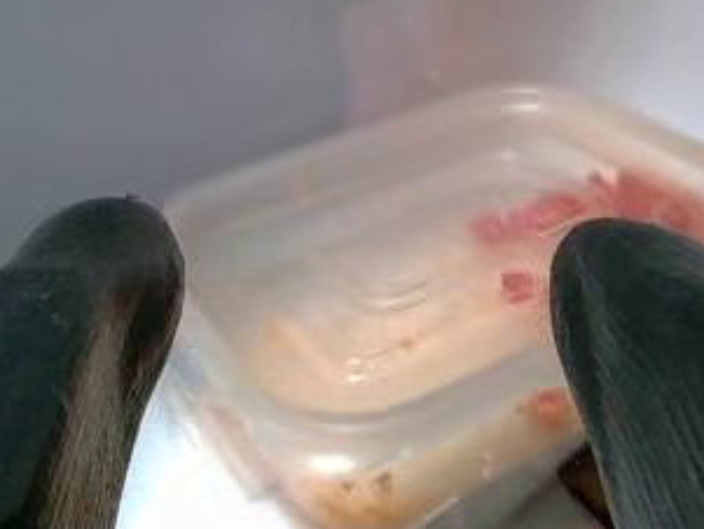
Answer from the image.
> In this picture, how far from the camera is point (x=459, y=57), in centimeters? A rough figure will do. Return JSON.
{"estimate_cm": 47}
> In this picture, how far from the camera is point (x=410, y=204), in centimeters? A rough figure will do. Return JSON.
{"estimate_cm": 34}
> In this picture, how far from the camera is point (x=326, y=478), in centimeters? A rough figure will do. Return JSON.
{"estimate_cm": 27}
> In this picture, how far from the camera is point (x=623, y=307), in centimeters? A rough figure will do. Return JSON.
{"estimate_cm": 9}
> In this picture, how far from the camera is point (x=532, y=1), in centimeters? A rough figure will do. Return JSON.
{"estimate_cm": 43}
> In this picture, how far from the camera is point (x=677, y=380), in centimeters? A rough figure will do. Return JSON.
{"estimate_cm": 7}
